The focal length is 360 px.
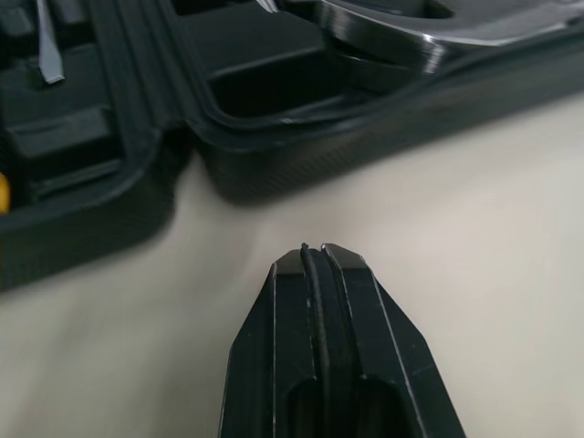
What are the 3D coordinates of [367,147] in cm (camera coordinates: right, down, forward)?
(2.3, -2.2, 10.7)

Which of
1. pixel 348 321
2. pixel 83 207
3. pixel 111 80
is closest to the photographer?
pixel 348 321

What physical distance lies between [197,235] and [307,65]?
65 millimetres

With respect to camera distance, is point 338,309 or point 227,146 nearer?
point 338,309

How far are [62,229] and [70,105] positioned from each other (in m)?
0.044

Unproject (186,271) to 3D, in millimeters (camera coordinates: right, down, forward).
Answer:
(-29, 14, 99)

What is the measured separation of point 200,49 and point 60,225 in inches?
2.63

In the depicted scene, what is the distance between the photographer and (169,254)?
0.101m

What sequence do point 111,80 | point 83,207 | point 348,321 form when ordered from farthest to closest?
point 111,80, point 83,207, point 348,321

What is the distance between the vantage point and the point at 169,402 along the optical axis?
0.263 feet

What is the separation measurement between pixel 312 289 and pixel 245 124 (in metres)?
0.048

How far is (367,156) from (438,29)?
4.8 centimetres

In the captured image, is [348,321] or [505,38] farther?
[505,38]

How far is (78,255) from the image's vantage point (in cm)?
9.6

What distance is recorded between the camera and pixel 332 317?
65mm

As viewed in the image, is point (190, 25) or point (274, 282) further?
point (190, 25)

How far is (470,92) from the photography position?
107mm

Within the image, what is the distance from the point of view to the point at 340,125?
0.314ft

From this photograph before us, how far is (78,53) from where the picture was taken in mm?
118

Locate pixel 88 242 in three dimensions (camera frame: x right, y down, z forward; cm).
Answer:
(-5.3, 0.6, 9.3)

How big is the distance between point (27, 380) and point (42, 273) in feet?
0.087

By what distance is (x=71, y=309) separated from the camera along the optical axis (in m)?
0.094

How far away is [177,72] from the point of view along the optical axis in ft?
0.347
